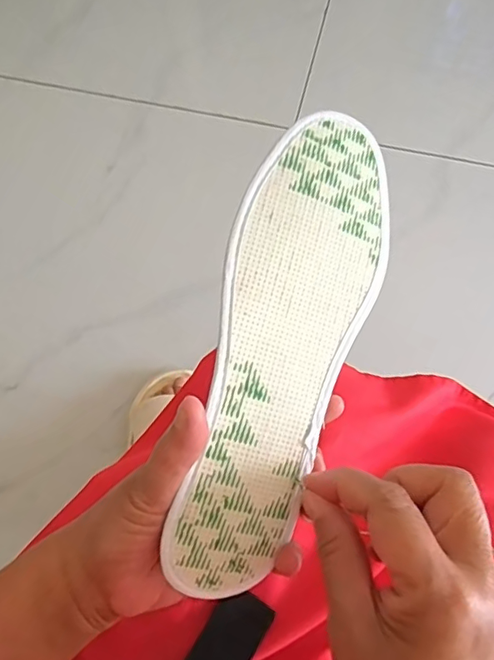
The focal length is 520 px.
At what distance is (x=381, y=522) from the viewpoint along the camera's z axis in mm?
196

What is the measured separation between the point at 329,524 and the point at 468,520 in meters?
0.06

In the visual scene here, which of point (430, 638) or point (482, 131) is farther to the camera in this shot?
point (482, 131)

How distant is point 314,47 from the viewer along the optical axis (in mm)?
959

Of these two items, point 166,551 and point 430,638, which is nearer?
point 430,638

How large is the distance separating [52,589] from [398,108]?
943mm

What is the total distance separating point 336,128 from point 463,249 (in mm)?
669

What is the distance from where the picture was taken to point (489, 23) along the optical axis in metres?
1.79

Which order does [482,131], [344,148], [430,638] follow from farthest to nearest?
1. [482,131]
2. [344,148]
3. [430,638]

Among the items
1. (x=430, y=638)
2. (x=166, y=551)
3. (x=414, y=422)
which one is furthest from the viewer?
(x=414, y=422)

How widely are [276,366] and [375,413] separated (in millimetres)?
152

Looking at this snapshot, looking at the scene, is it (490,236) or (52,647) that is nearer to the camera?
(52,647)

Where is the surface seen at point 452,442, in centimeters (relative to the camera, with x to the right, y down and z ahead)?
(14.2, 7.8, 35.6)

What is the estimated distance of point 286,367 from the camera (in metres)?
0.24

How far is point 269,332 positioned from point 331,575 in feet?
0.35

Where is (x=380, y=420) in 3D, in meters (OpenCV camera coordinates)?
(0.093, 0.063, 0.360)

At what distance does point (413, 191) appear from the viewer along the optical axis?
86.6cm

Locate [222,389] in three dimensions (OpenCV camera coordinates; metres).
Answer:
(-0.011, 0.027, 0.230)

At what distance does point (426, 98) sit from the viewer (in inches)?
37.43

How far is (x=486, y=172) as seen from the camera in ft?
2.77

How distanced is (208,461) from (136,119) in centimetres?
83.4

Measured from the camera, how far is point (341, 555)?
0.21 m

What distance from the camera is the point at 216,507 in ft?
0.76
